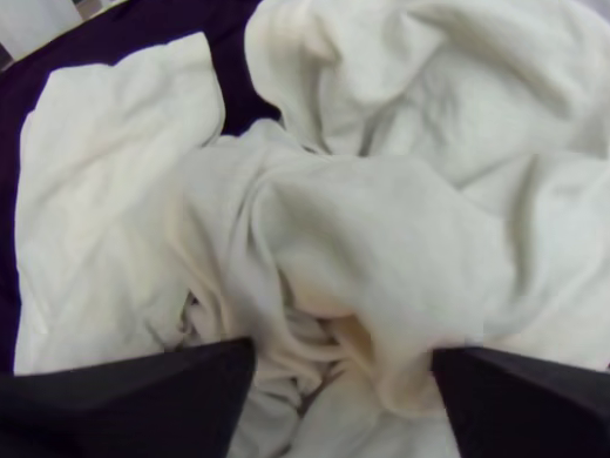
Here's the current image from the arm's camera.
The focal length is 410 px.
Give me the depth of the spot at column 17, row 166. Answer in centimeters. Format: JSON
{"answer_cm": 17.2}
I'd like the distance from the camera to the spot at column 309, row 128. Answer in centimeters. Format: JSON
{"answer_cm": 12.9}
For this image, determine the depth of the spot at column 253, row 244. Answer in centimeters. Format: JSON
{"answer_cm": 10.0}
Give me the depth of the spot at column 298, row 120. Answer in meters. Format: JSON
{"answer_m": 0.129}
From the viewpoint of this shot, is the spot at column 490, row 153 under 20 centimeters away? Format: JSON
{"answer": true}
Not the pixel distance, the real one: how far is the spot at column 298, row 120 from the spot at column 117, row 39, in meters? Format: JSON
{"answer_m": 0.146}
